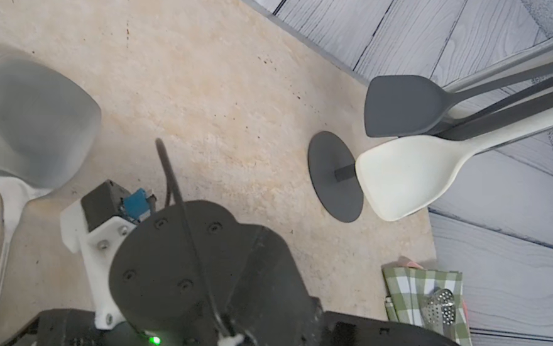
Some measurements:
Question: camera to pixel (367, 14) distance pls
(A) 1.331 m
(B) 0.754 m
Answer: (B)

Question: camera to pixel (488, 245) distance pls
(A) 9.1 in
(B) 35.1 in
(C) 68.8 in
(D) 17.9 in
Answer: (B)

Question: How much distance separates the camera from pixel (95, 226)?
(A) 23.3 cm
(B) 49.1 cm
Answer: (A)

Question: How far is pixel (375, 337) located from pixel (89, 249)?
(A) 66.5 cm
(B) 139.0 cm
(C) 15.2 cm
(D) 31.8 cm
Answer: (C)

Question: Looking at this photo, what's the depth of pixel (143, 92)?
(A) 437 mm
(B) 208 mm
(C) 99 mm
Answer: (A)

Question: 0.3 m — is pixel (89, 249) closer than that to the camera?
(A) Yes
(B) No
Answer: (A)

